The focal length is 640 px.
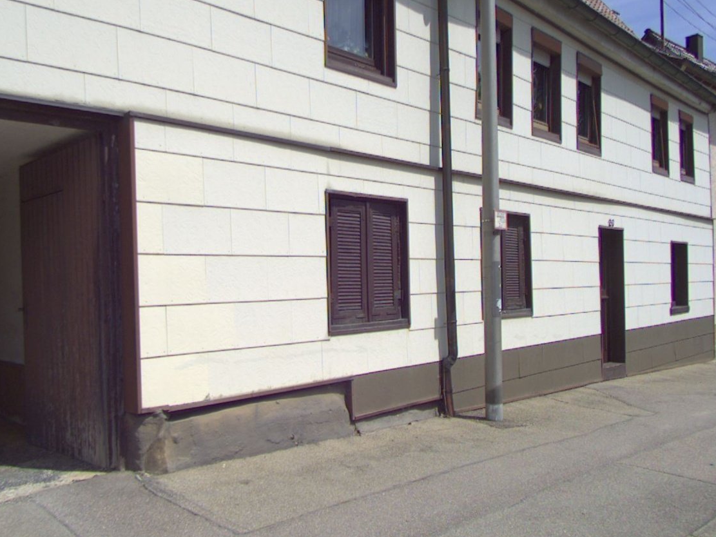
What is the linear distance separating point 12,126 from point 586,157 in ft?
26.1

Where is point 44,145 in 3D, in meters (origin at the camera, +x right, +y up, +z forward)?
(-2.57, 0.98, 5.03)

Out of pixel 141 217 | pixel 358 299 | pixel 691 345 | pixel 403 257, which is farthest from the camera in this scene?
pixel 691 345

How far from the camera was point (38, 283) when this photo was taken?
4967 mm

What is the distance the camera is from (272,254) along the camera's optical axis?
17.1 feet

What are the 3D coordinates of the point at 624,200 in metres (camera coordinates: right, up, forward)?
(4.13, 1.01, 10.69)

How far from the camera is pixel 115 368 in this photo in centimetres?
424

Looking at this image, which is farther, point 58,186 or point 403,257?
point 403,257

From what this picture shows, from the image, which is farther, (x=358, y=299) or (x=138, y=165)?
(x=358, y=299)

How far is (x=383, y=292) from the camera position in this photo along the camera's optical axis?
6350 millimetres

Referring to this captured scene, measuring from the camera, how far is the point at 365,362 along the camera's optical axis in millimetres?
6025

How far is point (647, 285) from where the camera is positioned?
11.4 metres

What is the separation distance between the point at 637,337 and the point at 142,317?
29.9 ft

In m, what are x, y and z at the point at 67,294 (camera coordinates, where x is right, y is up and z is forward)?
(-2.22, -0.19, 4.67)

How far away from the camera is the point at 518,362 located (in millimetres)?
8076

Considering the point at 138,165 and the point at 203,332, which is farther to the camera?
the point at 203,332

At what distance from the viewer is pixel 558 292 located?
8977 millimetres

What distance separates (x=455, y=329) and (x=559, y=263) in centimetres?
275

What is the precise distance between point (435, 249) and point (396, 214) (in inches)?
26.0

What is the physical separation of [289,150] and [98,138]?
5.24ft

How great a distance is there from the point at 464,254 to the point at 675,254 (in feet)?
22.6

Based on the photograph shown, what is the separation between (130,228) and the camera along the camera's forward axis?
426 centimetres

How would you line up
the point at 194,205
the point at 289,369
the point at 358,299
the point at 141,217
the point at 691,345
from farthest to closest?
the point at 691,345
the point at 358,299
the point at 289,369
the point at 194,205
the point at 141,217
